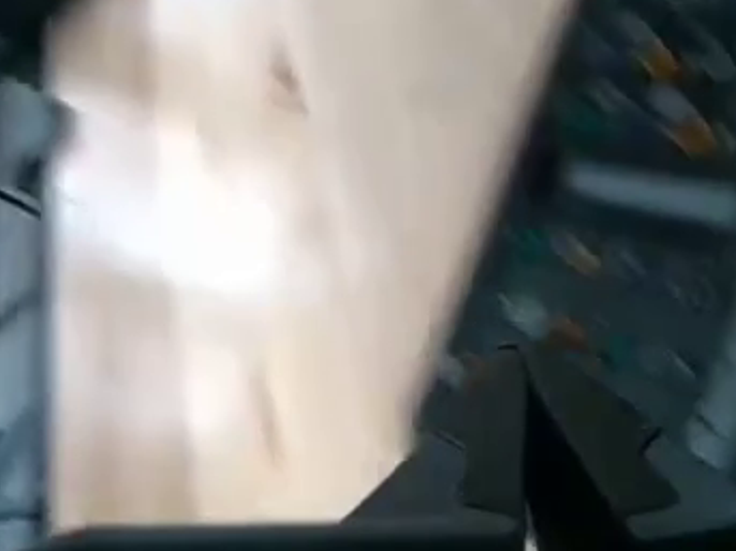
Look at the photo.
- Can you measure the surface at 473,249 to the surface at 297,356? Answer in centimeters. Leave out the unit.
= 7.8
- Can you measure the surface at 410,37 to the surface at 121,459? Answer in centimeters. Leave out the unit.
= 20.6
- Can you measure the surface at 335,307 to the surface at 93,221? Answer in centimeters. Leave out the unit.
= 19.7
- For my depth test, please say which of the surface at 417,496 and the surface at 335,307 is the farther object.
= surface at 335,307
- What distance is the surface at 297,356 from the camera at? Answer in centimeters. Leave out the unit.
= 24.6
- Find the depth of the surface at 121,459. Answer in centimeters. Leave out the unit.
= 30.2
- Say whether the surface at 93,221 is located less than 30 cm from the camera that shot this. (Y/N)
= N
